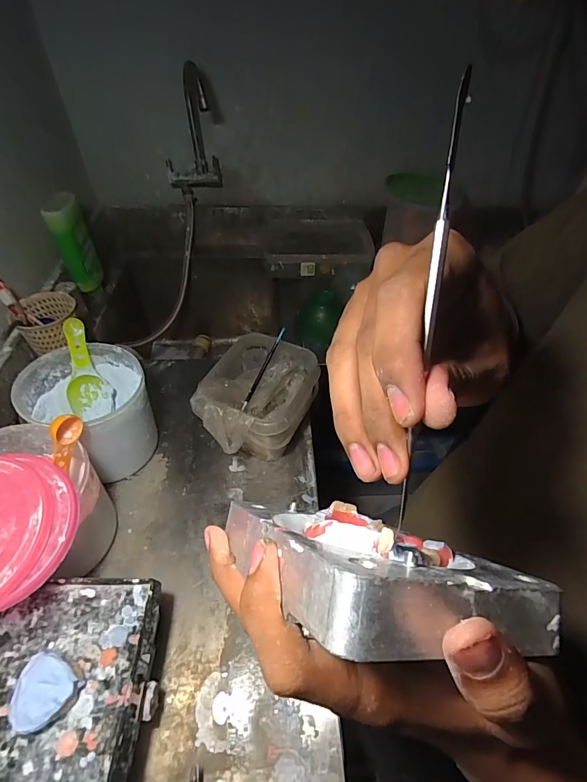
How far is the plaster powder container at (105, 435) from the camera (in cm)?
59.9
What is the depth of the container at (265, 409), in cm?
64.7
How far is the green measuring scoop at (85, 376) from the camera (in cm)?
59.7
